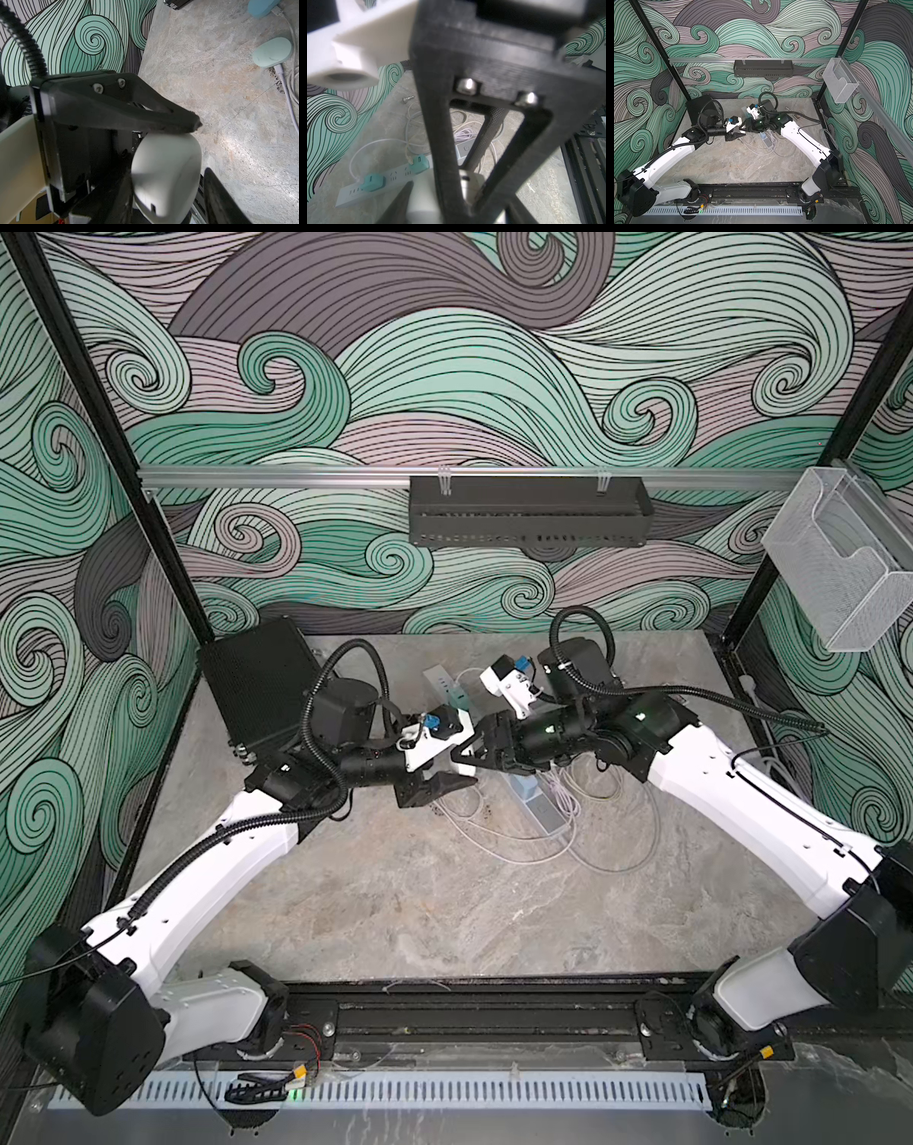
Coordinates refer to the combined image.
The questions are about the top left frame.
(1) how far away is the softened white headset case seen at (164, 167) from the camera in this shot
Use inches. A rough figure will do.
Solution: 3 inches.
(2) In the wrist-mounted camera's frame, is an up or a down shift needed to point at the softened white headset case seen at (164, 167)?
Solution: Up.
